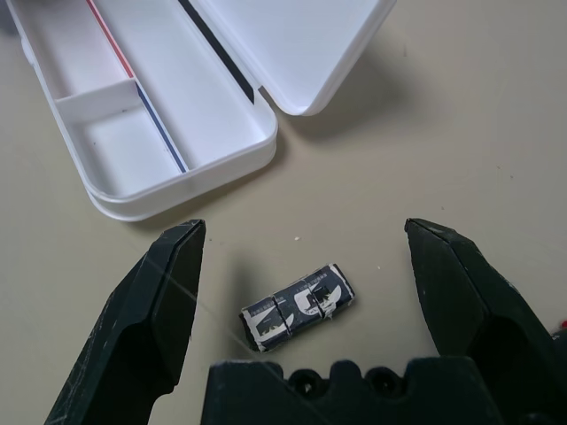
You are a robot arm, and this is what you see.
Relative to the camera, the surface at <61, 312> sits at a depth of 141 mm.
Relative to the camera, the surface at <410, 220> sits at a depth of 121 mm.
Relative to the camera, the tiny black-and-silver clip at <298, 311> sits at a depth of 139 mm.
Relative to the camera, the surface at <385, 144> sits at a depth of 172 mm.
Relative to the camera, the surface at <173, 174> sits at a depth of 162 mm.
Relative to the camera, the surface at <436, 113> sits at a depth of 178 mm.
